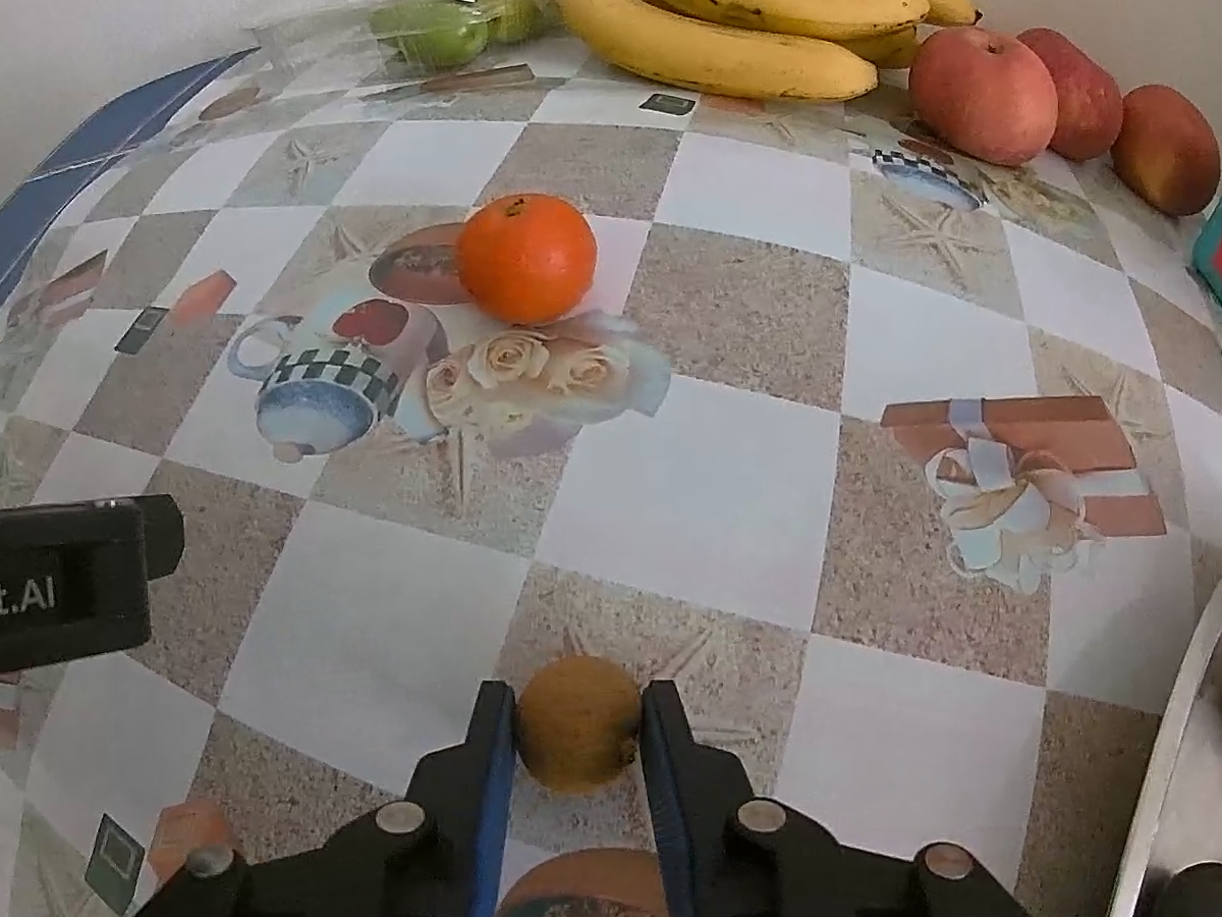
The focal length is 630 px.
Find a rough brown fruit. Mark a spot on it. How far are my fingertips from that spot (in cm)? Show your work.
Where the fingertips would meet: at (575, 712), depth ≈ 12.9 cm
Rough brown fruit: at (581, 705), depth ≈ 11.1 cm
Forward = object depth - fingertip depth = 11.1 - 12.9 = -1.8 cm
Right of the fingertips ≈ 0.1 cm
Down from the fingertips ≈ -0.6 cm
Straight-line distance = √(forward² + right² + down²) = √((-1.8)² + 0.1² + (-0.6)²) = 1.9 cm
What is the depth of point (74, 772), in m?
0.132
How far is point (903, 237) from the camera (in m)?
0.179
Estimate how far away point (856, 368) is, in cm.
16.0
